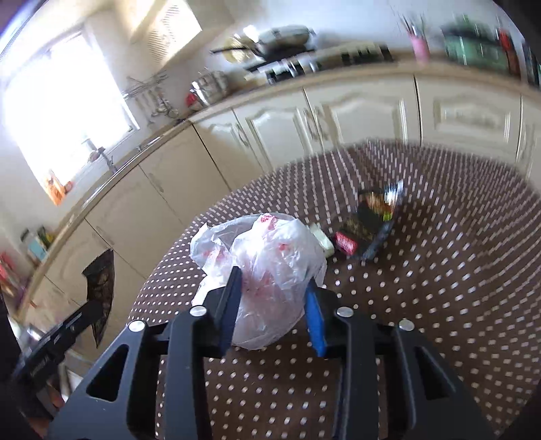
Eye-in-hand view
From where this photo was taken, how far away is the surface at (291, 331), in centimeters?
~13.7cm
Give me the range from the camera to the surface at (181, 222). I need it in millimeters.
~1228mm
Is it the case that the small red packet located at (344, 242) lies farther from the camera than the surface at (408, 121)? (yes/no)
no
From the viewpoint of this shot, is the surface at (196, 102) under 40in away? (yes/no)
no
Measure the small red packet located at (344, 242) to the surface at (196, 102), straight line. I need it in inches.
~69.9in
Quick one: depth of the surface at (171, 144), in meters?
~1.080m
